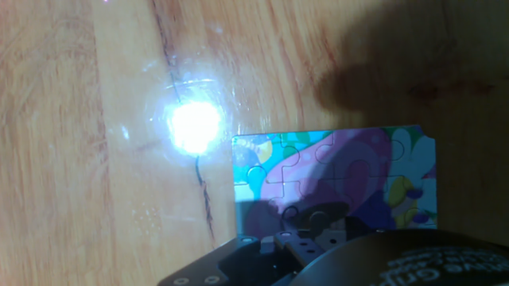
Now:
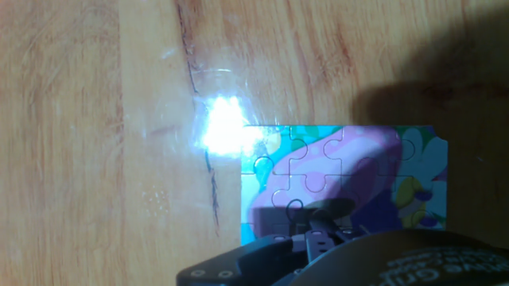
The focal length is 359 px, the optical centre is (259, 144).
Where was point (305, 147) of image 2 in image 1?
[297, 154]
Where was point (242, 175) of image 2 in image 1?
[236, 186]
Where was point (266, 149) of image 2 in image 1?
[257, 158]
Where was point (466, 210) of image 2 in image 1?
[455, 204]
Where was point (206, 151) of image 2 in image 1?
[196, 164]
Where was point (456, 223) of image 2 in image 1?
[446, 218]
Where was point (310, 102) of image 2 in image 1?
[299, 109]
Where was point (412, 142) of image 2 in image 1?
[401, 142]
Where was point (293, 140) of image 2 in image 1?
[284, 147]
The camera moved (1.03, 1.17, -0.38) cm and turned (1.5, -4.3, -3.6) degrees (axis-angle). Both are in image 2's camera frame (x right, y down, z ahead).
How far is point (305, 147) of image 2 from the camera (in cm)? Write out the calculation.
Same point in image 1: (297, 154)
Lens distortion: small
With the camera's turn undone = (297, 154) rotated by (-1.5, 4.3, 3.6) degrees = (324, 167)
Shift in y = 167 − 147 = 20 px
Pixels from centre = 167 − 144 = 23 px
Depth = (focal length × move down − pixels from centre × move ahead) / shift = (359 × 1.17 − 23 × (-0.38)) / 20 = (420.03 − (-8.74)) / 20 = 428.77 / 20 = 21.4 cm
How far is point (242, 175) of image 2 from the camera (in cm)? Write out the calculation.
Same point in image 1: (236, 186)
Lens distortion: small
With the camera's turn undone = (236, 186) rotated by (-1.5, 4.3, 3.6) degrees = (260, 195)
Shift in y = 195 − 175 = 20 px
Pixels from centre = 195 − 144 = 51 px
Depth = (focal length × move down − pixels from centre × move ahead) / shift = (359 × 1.17 − 51 × (-0.38)) / 20 = (420.03 − (-19.38)) / 20 = 439.41 / 20 = 22.0 cm
